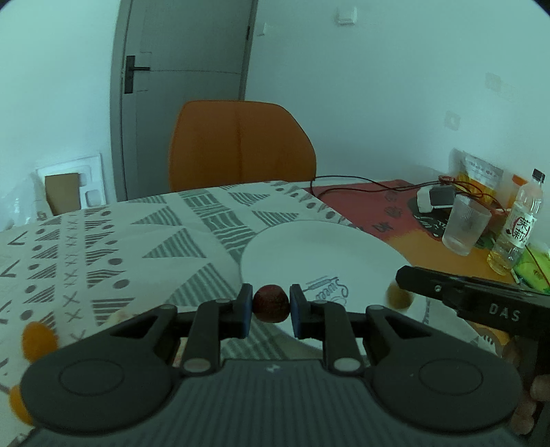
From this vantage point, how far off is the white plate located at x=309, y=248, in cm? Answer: ~32.8 cm
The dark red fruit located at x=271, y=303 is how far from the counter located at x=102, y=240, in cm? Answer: ~29.4 cm
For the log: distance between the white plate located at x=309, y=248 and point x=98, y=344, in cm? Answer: ~28.8 cm
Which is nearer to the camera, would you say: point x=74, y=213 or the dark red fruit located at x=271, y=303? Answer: the dark red fruit located at x=271, y=303
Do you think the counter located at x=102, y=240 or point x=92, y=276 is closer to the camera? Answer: point x=92, y=276
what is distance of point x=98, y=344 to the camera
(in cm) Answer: ~5.8 cm
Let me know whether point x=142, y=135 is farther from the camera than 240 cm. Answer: nope
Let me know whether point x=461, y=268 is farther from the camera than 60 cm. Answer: nope
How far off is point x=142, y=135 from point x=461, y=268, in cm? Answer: ~165.2 cm
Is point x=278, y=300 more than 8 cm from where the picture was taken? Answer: yep
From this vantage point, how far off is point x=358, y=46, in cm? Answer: ~80.6 cm
